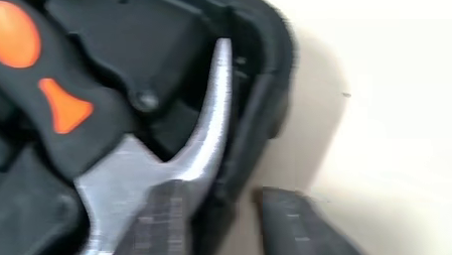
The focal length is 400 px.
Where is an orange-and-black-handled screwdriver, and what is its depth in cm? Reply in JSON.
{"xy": [81, 118], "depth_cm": 12.1}
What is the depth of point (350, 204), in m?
0.12
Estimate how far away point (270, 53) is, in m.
0.12
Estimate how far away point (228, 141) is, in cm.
10.1
